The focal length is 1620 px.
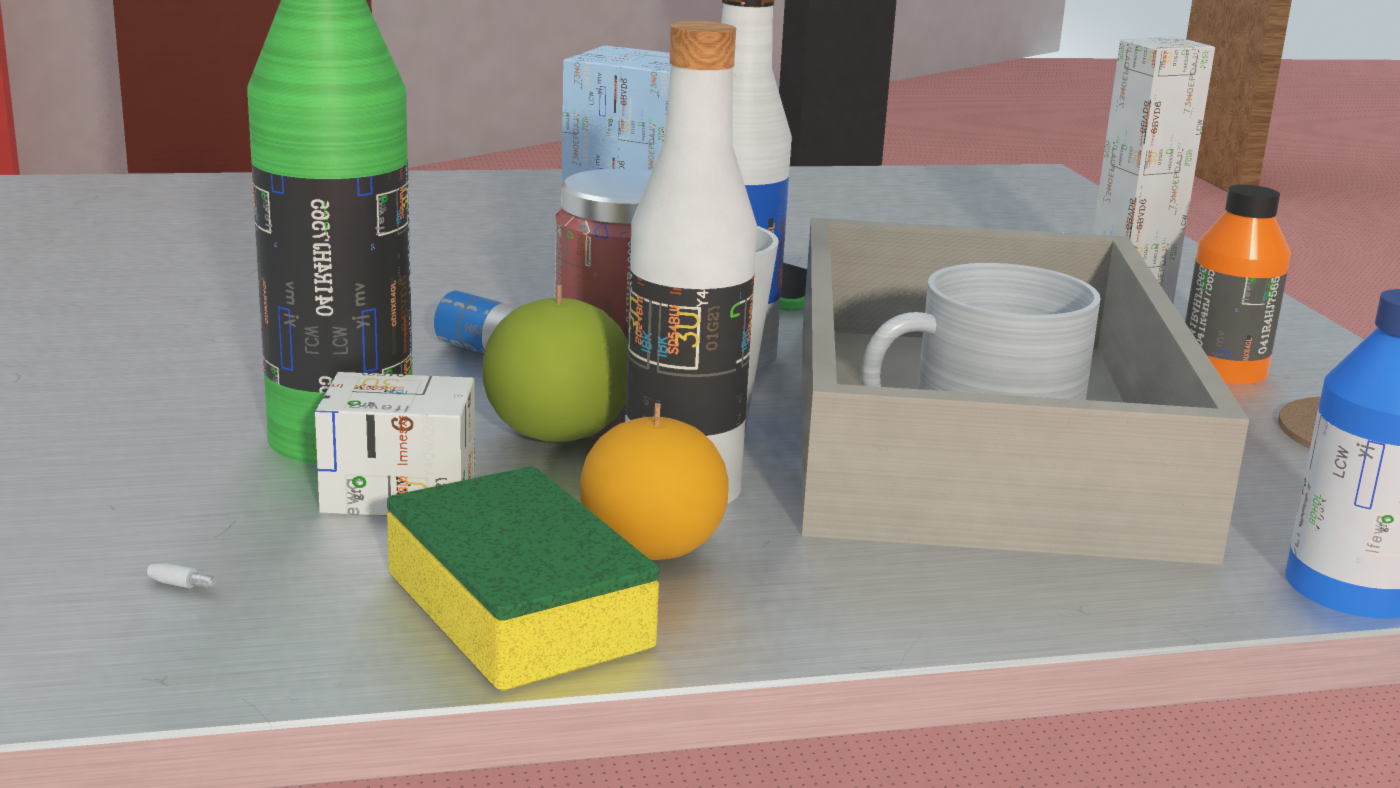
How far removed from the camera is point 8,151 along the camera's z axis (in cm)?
289.6

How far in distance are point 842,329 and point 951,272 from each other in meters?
0.176

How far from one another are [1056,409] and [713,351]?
0.162m

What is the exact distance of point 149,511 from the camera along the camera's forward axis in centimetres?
77.2

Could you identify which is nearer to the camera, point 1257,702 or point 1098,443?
point 1098,443

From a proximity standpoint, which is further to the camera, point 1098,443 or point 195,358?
point 195,358

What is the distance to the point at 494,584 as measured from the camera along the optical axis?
64.2 centimetres

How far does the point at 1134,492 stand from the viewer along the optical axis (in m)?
0.760

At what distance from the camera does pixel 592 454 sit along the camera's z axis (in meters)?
0.736

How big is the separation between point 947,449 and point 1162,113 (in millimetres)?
362

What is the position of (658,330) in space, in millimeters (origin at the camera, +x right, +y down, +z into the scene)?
(-20, -30, 767)

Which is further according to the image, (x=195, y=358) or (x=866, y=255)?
(x=866, y=255)

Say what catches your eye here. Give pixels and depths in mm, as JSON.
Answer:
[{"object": "bottle", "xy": [694, 256], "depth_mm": 750}, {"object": "sponge", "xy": [522, 575], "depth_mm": 650}]

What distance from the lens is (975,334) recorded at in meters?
0.817

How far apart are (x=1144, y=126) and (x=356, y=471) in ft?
1.766

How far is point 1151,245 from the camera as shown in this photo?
1.041 m

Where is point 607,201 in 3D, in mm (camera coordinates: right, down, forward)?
(-50, -104, 879)

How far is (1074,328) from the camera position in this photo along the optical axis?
81.6cm
